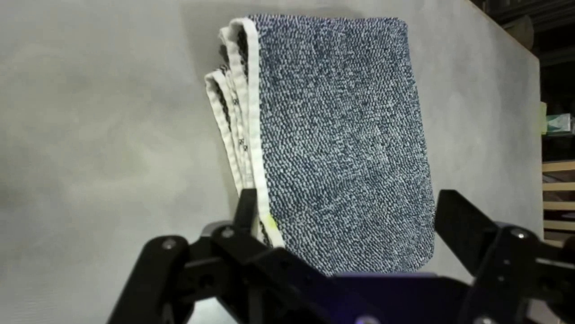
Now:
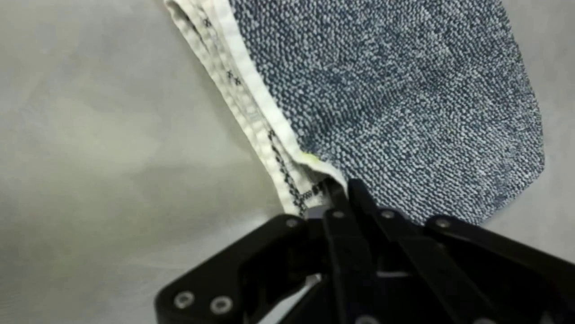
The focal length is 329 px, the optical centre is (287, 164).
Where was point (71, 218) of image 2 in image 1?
[107, 235]
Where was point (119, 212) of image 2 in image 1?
[144, 236]
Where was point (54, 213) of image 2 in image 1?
[96, 229]
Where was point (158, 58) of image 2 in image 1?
[202, 121]
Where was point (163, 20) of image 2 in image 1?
[212, 94]
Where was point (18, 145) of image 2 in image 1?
[85, 168]
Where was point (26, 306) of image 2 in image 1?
[52, 306]
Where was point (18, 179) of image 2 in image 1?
[77, 196]
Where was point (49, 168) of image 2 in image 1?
[102, 192]
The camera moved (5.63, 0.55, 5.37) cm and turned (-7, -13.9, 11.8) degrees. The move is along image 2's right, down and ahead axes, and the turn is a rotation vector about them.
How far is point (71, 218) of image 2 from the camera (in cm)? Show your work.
Same point in image 1: (107, 235)
Lens distortion: small
Corrected for the turn = (107, 235) rotated by (7, 13.9, -11.8) degrees = (214, 213)
Disparity in x = 214 - 71 = 143 px
Pixels from centre = 214 - 287 = -73 px
Depth = (focal length * move right - pixels from centre * move ahead) / disparity = (329 * 5.63 - (-73) * 5.37) / 143 = (1852.27 - (-392.01)) / 143 = 2244.28 / 143 = 15.7 cm
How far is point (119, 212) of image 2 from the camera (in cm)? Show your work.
Same point in image 1: (144, 236)
Lens distortion: small
Corrected for the turn = (144, 236) rotated by (7, 13.9, -11.8) degrees = (245, 209)
Disparity in x = 245 - 119 = 126 px
Pixels from centre = 245 - 287 = -42 px
Depth = (focal length * move right - pixels from centre * move ahead) / disparity = (329 * 5.63 - (-42) * 5.37) / 126 = (1852.27 - (-225.54)) / 126 = 2077.81 / 126 = 16.5 cm
